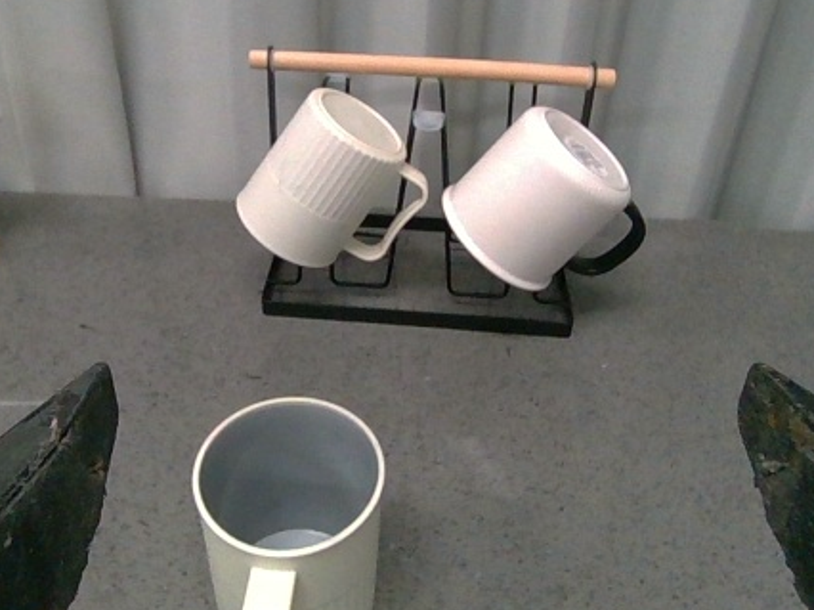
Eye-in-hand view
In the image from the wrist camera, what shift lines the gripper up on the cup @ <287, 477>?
4.0 cm left; 23.5 cm down.
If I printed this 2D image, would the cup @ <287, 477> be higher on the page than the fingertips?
No.
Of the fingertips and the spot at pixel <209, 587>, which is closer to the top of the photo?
The fingertips.
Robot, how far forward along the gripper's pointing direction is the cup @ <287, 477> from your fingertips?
Approx. 18.8 cm.
